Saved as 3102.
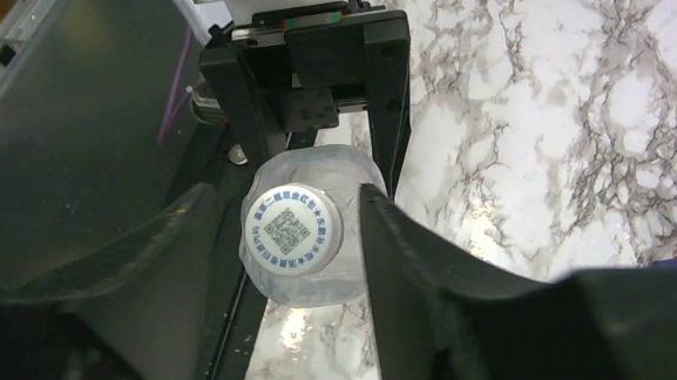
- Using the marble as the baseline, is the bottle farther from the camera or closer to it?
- Closer
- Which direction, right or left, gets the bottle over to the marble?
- Right
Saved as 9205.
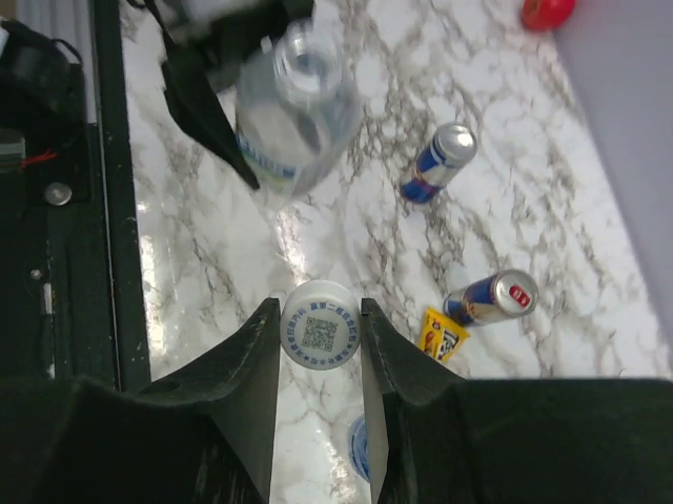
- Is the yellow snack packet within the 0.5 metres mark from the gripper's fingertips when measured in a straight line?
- Yes
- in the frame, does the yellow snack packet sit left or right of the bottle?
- Right
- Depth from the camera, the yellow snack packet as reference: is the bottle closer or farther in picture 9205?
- Closer
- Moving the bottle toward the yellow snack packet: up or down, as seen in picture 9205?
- Down
